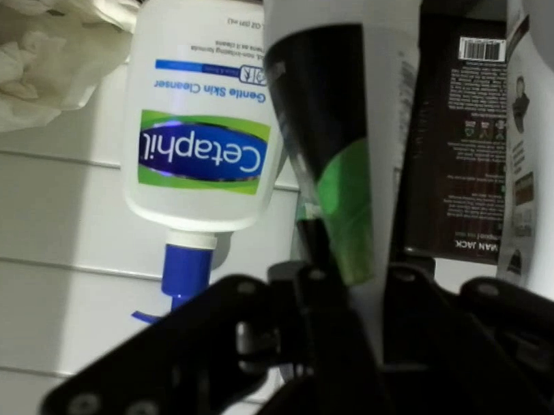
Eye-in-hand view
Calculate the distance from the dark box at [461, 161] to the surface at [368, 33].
18.3 cm

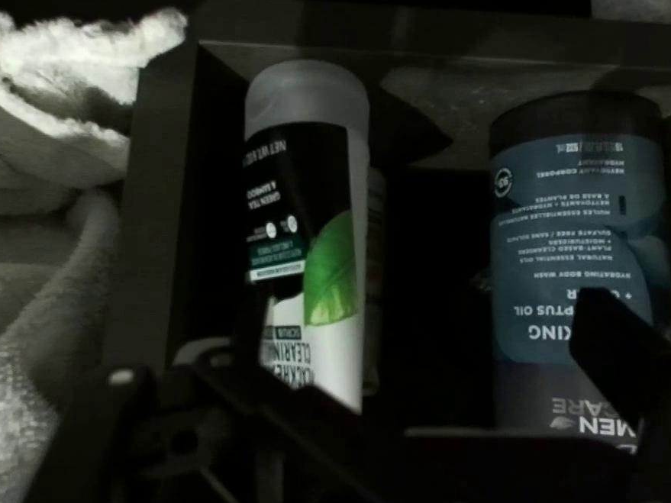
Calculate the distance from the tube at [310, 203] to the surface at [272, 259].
2.2 cm

